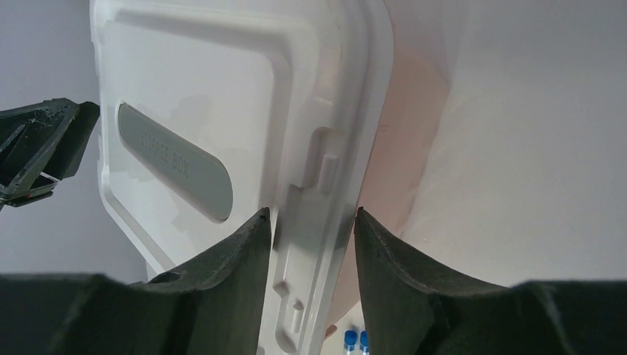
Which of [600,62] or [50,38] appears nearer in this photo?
[600,62]

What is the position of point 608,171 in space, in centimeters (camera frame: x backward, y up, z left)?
(-18.2, 0.3, -16.9)

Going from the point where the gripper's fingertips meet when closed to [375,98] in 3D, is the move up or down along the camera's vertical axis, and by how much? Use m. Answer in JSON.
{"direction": "up", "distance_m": 0.046}

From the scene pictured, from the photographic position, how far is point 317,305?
0.469ft

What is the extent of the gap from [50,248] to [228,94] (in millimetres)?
706

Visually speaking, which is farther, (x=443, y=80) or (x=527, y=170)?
(x=443, y=80)

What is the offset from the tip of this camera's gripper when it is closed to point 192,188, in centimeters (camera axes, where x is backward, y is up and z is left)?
(-4.6, 1.0, 7.4)

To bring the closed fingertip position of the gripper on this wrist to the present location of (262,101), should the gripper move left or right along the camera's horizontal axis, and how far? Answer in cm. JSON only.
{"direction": "left", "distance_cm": 2.3}

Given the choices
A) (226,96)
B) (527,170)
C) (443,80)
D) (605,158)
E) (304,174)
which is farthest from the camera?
(443,80)

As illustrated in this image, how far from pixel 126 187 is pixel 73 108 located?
75mm

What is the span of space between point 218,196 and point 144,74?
0.107 metres

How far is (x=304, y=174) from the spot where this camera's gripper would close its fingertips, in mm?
26

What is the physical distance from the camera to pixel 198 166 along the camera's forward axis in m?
0.187

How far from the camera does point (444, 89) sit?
0.766ft

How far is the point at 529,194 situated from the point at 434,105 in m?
0.088

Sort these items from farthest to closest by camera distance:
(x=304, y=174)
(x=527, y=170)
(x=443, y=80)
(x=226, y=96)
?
(x=443, y=80)
(x=527, y=170)
(x=226, y=96)
(x=304, y=174)

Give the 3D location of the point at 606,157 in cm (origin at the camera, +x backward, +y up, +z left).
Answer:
(-18.1, 1.2, -16.7)

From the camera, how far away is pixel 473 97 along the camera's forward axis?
22.3 cm

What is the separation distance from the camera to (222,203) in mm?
176

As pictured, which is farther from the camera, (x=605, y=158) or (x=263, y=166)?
(x=605, y=158)

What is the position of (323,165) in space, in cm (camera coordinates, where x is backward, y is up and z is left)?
(-12.7, 0.5, -0.3)

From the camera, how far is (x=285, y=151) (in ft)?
0.455

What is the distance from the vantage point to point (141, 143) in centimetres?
23.7

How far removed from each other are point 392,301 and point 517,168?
19.0 cm

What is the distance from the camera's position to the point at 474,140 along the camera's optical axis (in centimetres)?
22.7

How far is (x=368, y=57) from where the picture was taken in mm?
112

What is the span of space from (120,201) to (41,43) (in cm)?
54.8
